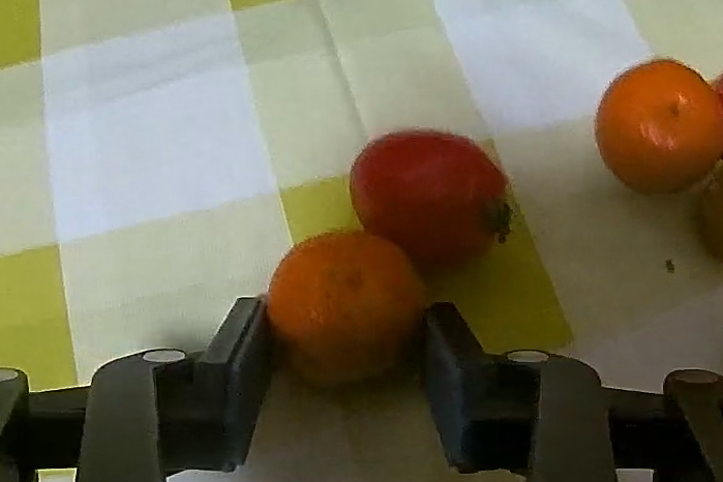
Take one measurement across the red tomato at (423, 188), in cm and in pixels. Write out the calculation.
Actual span: about 3.4 cm
Edge pixels: (366, 145), (492, 240)
Apparent span = sqrt((492 - 366)^2 + (240 - 145)^2) = 158 px
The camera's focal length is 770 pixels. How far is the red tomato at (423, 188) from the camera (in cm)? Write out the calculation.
Depth = focal length * actual span / apparent span = 770 * 3.4 / 158 = 16.6 cm
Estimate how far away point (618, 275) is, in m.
0.173
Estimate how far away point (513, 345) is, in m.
0.165
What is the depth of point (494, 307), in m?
0.170
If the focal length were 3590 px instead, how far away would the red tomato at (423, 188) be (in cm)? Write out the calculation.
Depth = focal length * actual span / apparent span = 3590 * 3.4 / 158 = 77.3 cm
